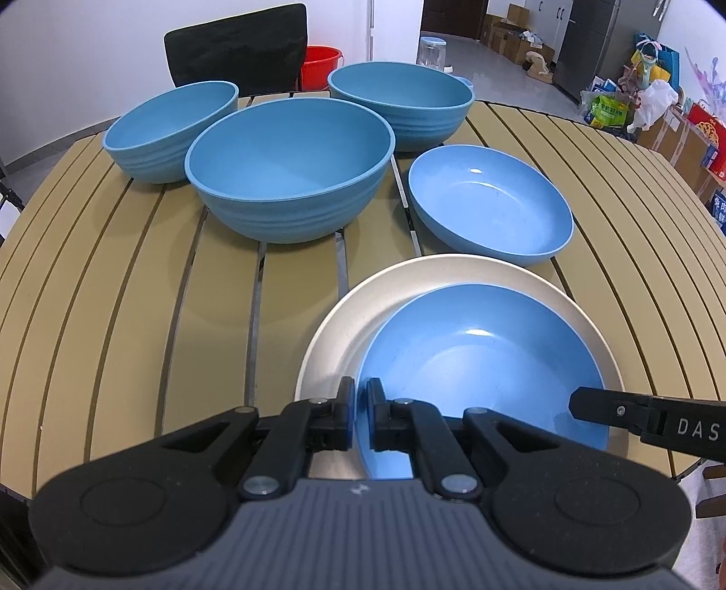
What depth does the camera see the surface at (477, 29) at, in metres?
2.676m

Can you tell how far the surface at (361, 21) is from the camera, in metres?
1.117m

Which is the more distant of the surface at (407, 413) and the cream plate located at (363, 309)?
The cream plate located at (363, 309)

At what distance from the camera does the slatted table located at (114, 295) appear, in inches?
8.6in

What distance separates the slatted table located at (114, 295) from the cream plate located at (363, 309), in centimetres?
20.1cm

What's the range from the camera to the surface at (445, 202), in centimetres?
27.4cm

